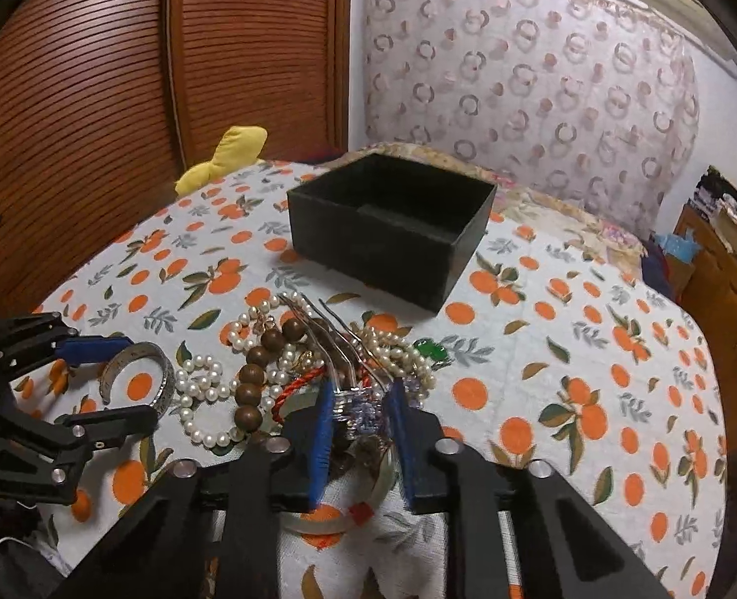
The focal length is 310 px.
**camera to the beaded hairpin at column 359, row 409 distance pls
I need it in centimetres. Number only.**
12.2

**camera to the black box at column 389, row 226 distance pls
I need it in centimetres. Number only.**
17.8

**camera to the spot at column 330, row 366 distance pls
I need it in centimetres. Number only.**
15.3

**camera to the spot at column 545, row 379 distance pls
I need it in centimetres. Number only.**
16.5

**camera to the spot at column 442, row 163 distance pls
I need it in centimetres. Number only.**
124.9

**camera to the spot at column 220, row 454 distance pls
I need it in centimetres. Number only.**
12.7

